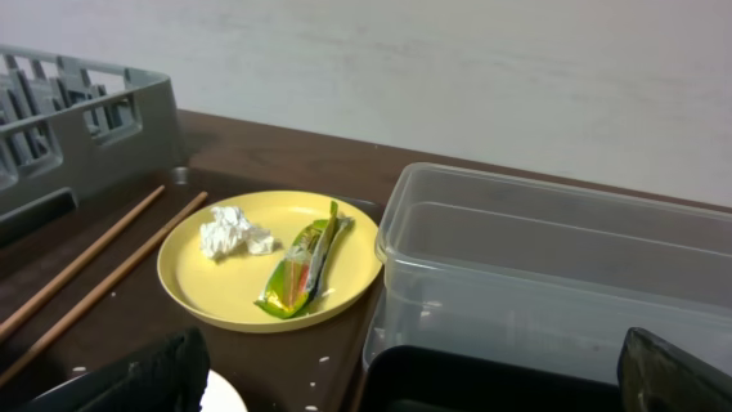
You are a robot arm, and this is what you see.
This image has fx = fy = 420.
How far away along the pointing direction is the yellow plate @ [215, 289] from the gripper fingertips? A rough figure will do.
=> about 20 cm
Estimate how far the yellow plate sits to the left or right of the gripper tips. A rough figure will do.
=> left 15 cm
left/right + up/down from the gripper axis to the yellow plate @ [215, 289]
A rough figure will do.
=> left 15 cm, down 12 cm
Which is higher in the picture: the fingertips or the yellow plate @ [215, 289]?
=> the yellow plate @ [215, 289]
